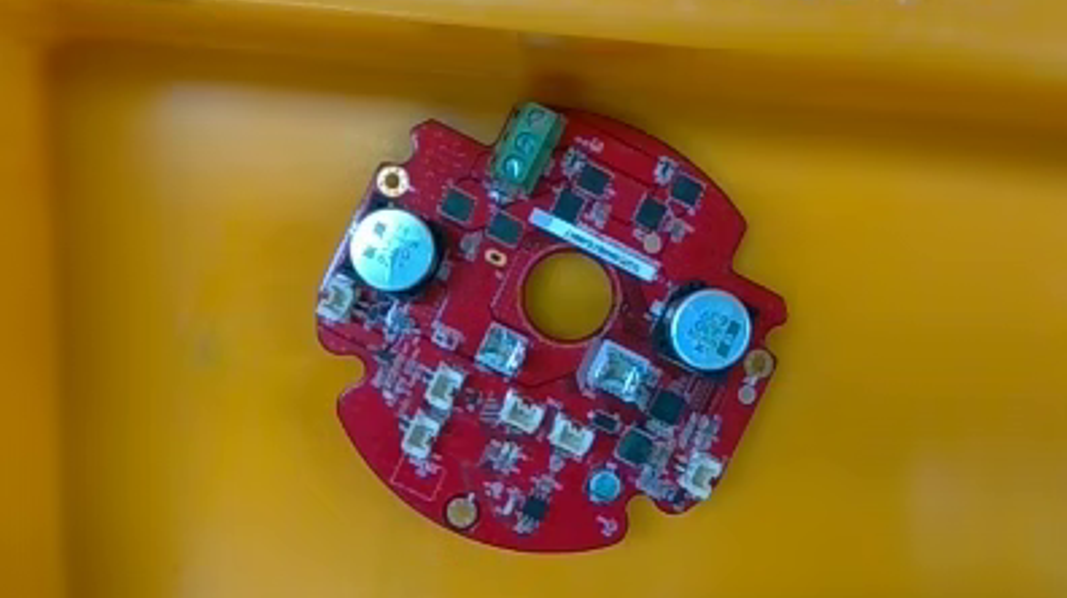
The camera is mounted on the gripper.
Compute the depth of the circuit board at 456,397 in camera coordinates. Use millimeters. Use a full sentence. The circuit board at 456,397 lies at roughly 217 millimeters from the camera.
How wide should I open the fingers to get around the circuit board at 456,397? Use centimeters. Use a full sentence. The circuit board at 456,397 is approximately 9.0 centimeters in width.
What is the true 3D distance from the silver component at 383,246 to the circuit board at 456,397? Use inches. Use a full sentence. Measured in 3D, the distance from the silver component at 383,246 to the circuit board at 456,397 is 1.4 inches.
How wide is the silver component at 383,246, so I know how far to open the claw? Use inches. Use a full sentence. The silver component at 383,246 has a width of 0.6 inches.
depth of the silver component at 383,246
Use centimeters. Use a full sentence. The camera sees the silver component at 383,246 at a depth of 19.8 centimeters.
